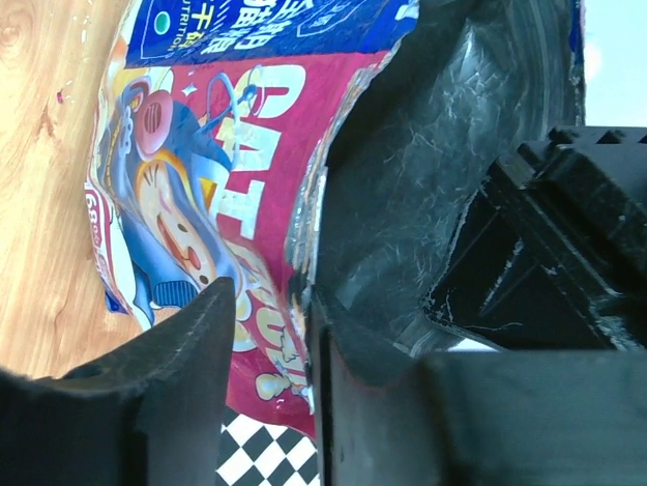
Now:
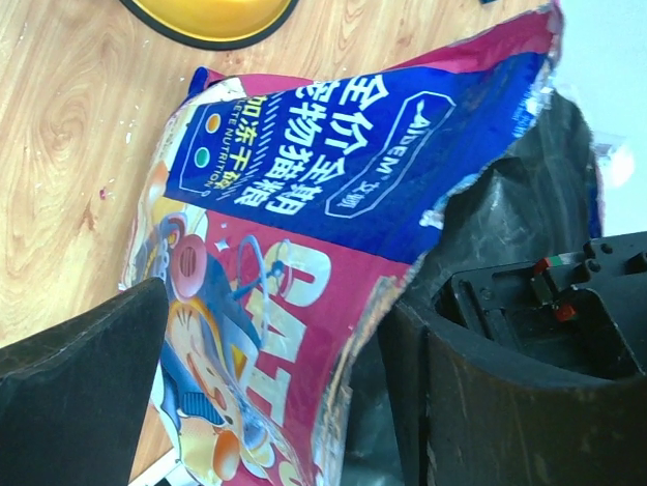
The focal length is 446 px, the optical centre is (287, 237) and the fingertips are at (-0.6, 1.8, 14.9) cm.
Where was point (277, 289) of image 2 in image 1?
[249, 110]
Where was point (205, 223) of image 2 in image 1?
[170, 77]
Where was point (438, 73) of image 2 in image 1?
out of view
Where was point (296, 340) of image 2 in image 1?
[270, 149]
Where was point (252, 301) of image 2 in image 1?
[222, 129]
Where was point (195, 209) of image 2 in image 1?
[158, 69]
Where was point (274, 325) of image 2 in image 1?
[247, 143]
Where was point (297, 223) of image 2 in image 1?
[268, 50]
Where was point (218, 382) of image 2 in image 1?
[191, 238]
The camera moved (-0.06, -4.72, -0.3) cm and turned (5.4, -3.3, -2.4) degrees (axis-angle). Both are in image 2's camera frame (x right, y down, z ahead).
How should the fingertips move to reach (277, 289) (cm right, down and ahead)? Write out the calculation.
In image 1: (249, 110)
Lens distortion: small
Without the rotation = (249, 110) rotated by (-5.4, 3.3, 2.4) degrees = (280, 154)
Parallax in y = 154 − 289 = -135 px
Pixels from centre = 154 − 237 = -83 px
Depth = (focal length × move down − pixels from centre × move ahead) / parallax = (446 × (-4.72) − (-83) × (-0.3)) / (-135) = (-2105.12 − 24.9) / (-135) = -2130.02 / (-135) = 15.8 cm
Right of the camera = (x − centre x) × depth / focal length = (277 − 287) × 15.8 / 446 = -0.4 cm
Down from the camera = (y − centre y) × depth / focal length = (289 − 237) × 15.8 / 446 = 1.8 cm
From the fingertips = (right, down, depth) − fingertips = (-0.4, 1.8, 15.8) − (-0.6, 1.8, 14.9) = (0.2, 0.0, 0.9) cm
Between the fingers? maybe
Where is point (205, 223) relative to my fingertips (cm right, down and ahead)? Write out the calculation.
In image 1: (170, 77)
Lens distortion: small
Without the rotation = (170, 77) rotated by (-5.4, 3.3, 2.4) degrees = (206, 121)
Parallax in y = 121 − 223 = -102 px
Pixels from centre = 121 − 237 = -116 px
Depth = (focal length × move down − pixels from centre × move ahead) / parallax = (446 × (-4.72) − (-116) × (-0.3)) / (-102) = (-2105.12 − 34.8) / (-102) = -2139.92 / (-102) = 21.0 cm
Right of the camera = (x − centre x) × depth / focal length = (205 − 287) × 21.0 / 446 = -3.9 cm
Down from the camera = (y − centre y) × depth / focal length = (223 − 237) × 21.0 / 446 = -0.7 cm
From the fingertips = (right, down, depth) − fingertips = (-3.9, -0.7, 21.0) − (-0.6, 1.8, 14.9) = (-3.3, -2.5, 6.1) cm
Between the fingers? no
